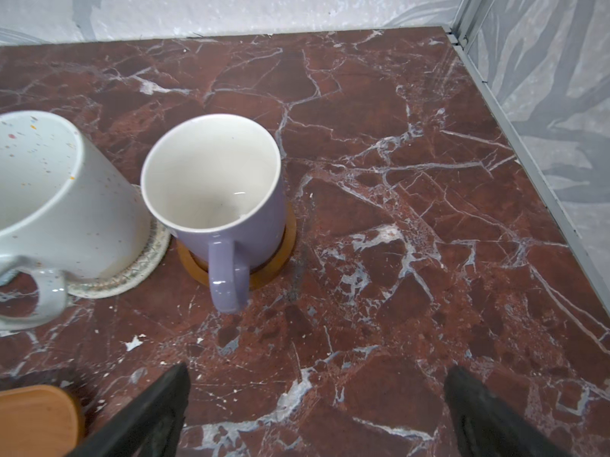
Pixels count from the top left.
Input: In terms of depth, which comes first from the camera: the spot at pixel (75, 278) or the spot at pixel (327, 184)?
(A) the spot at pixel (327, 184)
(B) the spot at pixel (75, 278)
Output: B
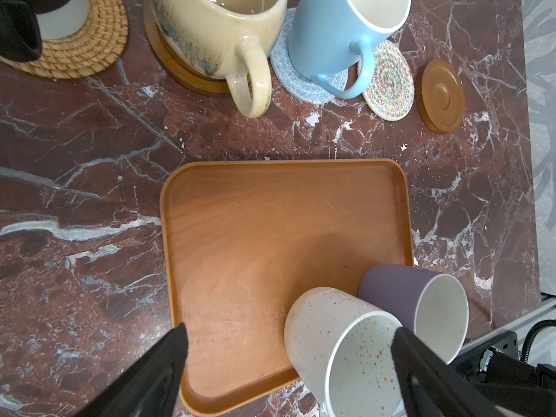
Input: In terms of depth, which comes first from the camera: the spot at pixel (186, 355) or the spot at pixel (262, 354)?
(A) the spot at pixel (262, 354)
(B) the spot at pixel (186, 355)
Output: B
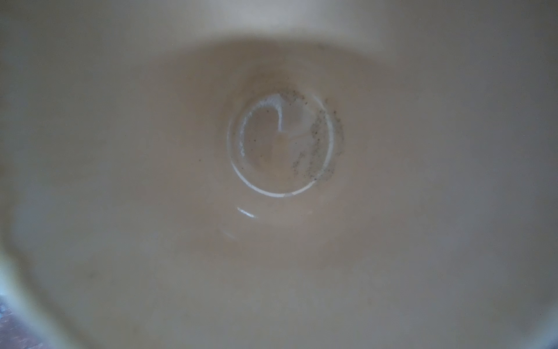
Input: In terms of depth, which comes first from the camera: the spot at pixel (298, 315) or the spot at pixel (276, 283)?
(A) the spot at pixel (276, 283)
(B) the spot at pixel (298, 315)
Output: B
